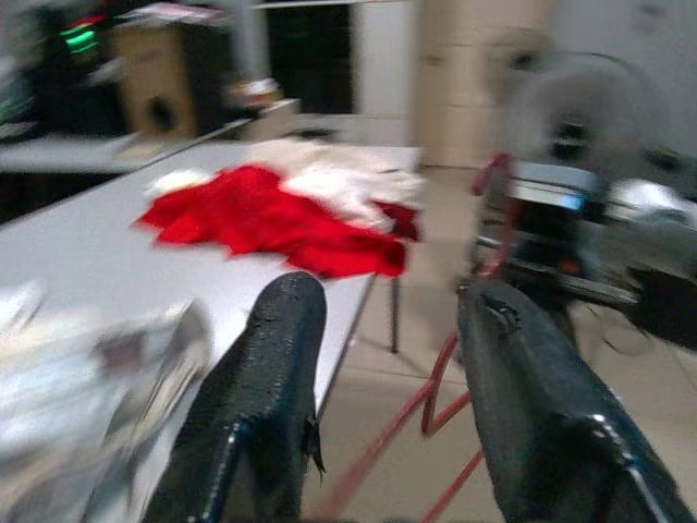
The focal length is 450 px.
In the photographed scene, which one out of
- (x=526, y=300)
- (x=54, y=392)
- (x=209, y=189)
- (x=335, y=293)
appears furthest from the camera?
(x=209, y=189)

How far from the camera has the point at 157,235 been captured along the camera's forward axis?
765 mm

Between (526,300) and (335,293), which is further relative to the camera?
(335,293)

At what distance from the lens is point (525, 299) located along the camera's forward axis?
0.275 feet

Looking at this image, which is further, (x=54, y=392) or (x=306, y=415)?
(x=54, y=392)

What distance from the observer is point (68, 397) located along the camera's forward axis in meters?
0.281

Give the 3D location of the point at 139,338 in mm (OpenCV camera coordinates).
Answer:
(-162, 57, 339)

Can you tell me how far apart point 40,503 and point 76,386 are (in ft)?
0.226

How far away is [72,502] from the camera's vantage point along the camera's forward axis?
0.267 metres

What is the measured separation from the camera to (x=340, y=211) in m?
0.745

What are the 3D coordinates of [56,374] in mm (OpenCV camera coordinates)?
(-192, 72, 288)

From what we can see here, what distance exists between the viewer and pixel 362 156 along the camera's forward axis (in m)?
0.909

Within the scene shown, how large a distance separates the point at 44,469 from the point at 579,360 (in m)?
0.299

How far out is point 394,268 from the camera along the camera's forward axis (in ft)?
2.194

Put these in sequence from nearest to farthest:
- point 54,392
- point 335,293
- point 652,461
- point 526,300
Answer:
1. point 652,461
2. point 526,300
3. point 54,392
4. point 335,293

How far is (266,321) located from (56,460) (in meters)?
0.265

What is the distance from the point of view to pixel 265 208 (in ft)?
2.364

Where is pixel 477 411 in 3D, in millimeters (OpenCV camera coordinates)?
(25, 29, 86)

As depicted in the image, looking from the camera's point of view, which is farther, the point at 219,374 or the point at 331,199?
the point at 331,199

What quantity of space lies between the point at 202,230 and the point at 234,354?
70.9 cm

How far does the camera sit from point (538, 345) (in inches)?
2.74

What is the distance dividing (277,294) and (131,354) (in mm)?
292

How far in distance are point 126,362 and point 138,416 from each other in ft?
0.139
